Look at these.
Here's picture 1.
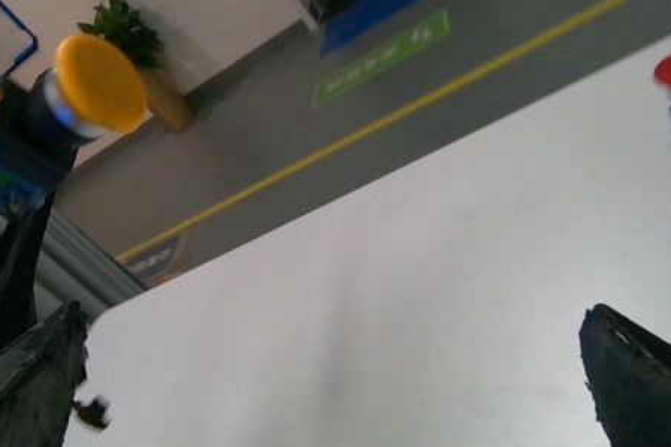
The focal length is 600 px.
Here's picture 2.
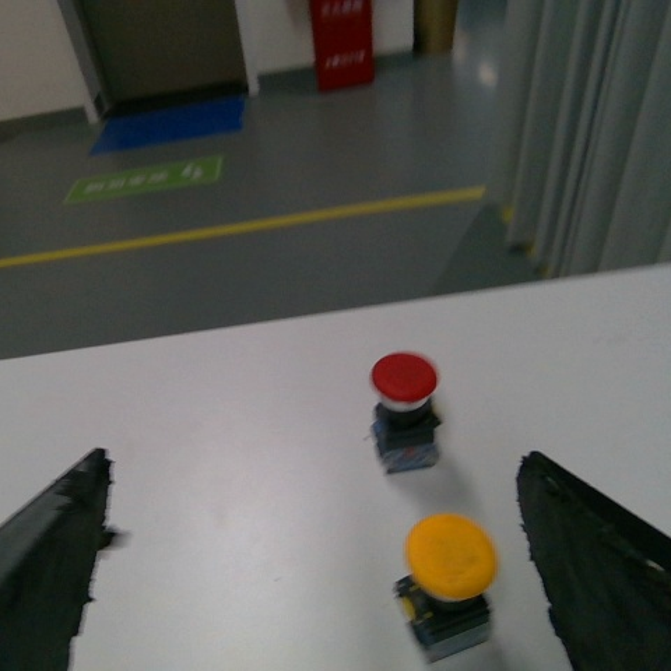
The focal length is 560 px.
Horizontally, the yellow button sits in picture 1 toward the left.
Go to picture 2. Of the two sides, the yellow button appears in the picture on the right.
